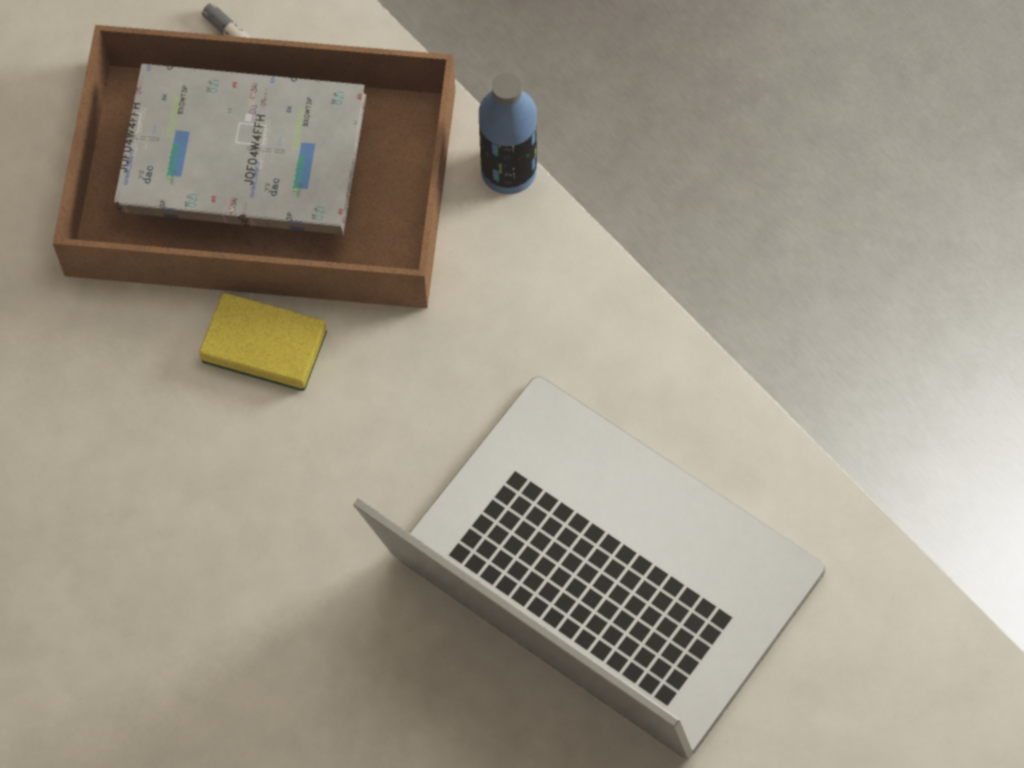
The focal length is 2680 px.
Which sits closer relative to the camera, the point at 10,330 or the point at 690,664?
the point at 690,664

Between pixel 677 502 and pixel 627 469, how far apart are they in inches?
2.39

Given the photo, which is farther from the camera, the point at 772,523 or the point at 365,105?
the point at 365,105

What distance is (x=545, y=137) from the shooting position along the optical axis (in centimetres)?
393.0

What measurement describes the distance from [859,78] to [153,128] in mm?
1496

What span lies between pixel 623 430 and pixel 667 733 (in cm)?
37.0

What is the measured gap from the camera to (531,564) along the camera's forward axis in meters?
2.633

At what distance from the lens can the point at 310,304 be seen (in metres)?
2.767

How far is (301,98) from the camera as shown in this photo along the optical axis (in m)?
2.779

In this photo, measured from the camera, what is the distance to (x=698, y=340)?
9.007 ft

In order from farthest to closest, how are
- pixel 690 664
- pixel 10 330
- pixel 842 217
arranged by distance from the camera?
pixel 842 217 > pixel 10 330 > pixel 690 664

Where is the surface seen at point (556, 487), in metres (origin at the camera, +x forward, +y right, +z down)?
(2.668, 0.044, 0.103)

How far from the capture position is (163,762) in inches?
101.13

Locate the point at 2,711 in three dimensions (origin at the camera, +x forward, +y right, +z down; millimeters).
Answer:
(2591, -493, 317)

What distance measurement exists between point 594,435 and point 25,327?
59.9 cm

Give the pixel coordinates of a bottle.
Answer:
(508, 136)

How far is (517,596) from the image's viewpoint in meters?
2.620

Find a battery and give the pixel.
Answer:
[222, 21]

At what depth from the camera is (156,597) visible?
2637 mm
